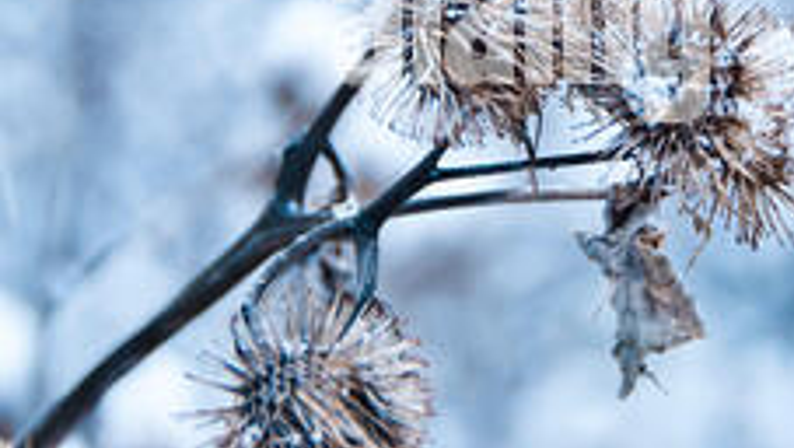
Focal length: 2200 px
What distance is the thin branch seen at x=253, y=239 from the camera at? approx. 27.2 cm
